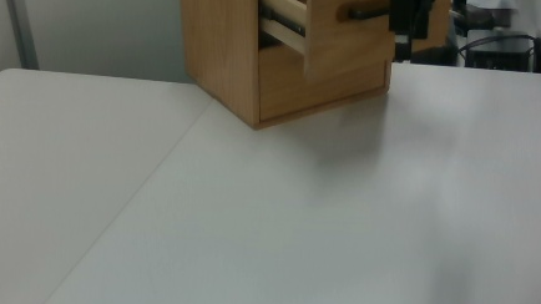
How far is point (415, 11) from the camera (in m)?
0.998
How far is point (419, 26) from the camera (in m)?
1.090
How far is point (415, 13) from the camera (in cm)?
99.8
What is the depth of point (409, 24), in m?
0.986
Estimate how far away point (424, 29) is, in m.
1.089
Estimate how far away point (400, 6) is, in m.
0.975
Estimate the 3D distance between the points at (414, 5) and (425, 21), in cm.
8.0
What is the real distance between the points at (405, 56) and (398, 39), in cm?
2.6
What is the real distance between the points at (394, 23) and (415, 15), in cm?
3.3
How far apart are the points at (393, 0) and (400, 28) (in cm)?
3.6
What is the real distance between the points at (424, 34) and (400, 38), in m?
0.103
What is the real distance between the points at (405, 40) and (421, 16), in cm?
10.0
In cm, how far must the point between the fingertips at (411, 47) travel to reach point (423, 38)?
4.3
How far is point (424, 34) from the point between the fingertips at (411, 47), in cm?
4.4
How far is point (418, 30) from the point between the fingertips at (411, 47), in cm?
4.5
